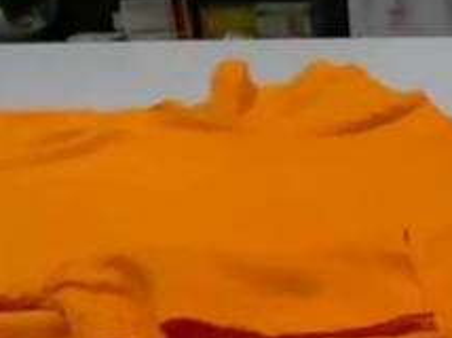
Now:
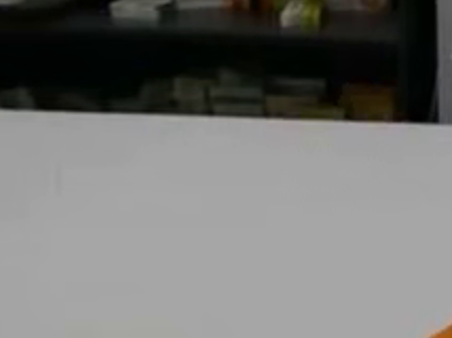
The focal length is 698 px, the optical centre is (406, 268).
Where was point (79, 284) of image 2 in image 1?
[79, 103]
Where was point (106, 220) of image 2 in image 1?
[93, 81]
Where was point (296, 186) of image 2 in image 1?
[213, 65]
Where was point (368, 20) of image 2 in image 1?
hidden
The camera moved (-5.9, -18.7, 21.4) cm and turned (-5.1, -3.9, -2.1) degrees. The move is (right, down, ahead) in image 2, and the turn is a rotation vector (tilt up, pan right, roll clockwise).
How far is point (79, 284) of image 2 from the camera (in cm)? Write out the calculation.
In image 1: (79, 103)
Lens distortion: small
With the camera's turn undone = (79, 103) rotated by (5.1, 3.9, 2.1) degrees = (135, 31)
Parallax in y = 31 - 284 = -253 px
Pixels from centre = 31 - 268 = -237 px
Depth = (focal length × move down - pixels from centre × move ahead) / parallax = (698 × (-18.7) - (-237) × 21.4) / (-253) = (-13052.6 - (-5071.8)) / (-253) = -7980.8 / (-253) = 31.5 cm
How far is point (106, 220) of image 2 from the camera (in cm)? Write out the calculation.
In image 1: (93, 81)
Lens distortion: small
With the camera's turn undone = (93, 81) rotated by (5.1, 3.9, 2.1) degrees = (149, 8)
Parallax in y = 8 - 220 = -212 px
Pixels from centre = 8 - 268 = -260 px
Depth = (focal length × move down - pixels from centre × move ahead) / parallax = (698 × (-18.7) - (-260) × 21.4) / (-212) = (-13052.6 - (-5564)) / (-212) = -7488.6 / (-212) = 35.3 cm
